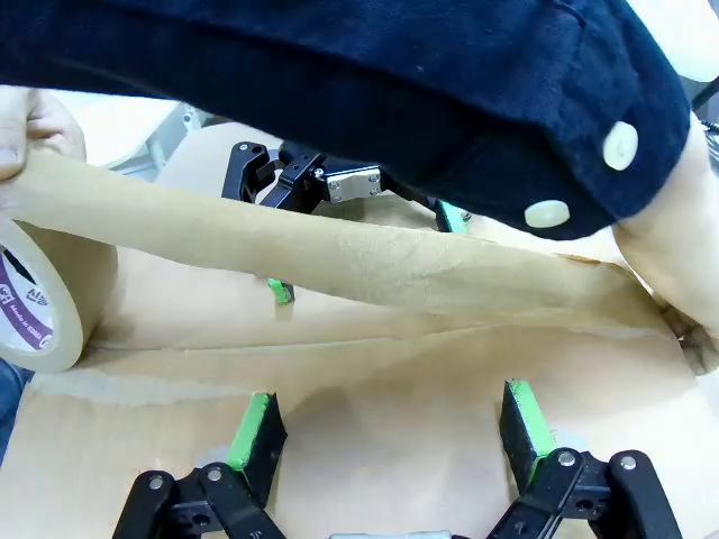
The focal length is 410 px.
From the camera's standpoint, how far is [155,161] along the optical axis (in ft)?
3.07

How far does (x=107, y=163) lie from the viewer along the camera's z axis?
2.116 ft

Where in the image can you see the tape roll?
(41, 304)

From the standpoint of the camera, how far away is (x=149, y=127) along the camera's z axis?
759mm

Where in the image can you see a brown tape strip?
(372, 264)

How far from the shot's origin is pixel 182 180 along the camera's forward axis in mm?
536

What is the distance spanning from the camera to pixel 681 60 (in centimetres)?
36.6

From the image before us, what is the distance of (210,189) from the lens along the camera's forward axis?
1.662 feet
